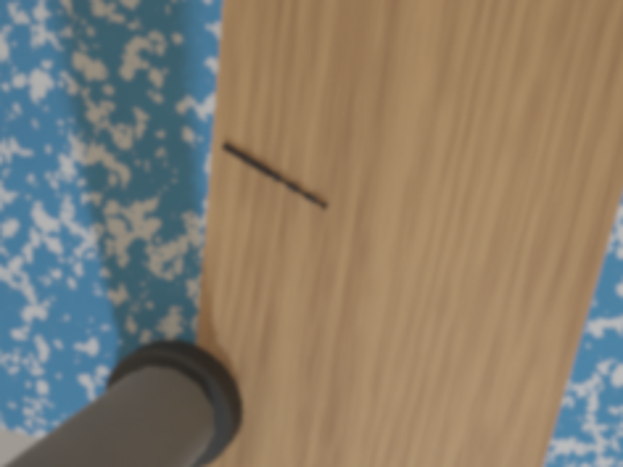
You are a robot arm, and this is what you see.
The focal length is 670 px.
what depth is the spot at pixel 3,312 at
[cm]
51 centimetres

Please report the distance between the lens and the spot at pixel 384,141. [cm]
39 centimetres

Find the depth of the spot at pixel 167,439. [cm]
40 centimetres

Give me the range from the camera to the spot at pixel 43,1. [cm]
44 centimetres

